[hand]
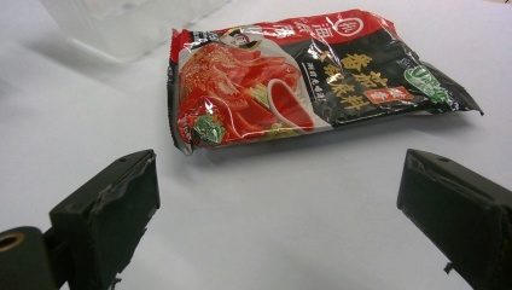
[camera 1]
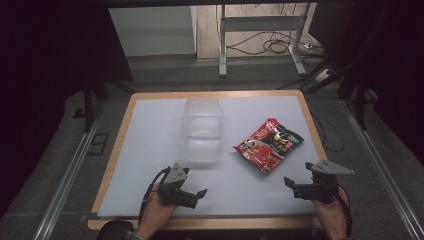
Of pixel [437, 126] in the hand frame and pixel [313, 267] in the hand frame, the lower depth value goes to pixel [313, 267] in the hand frame.
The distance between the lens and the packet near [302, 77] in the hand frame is 206 millimeters.
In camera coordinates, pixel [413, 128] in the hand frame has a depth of 204 millimeters.
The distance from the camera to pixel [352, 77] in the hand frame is 213 millimeters.
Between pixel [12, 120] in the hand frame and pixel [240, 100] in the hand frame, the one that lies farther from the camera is pixel [12, 120] in the hand frame.
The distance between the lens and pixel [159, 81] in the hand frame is 260 millimeters.
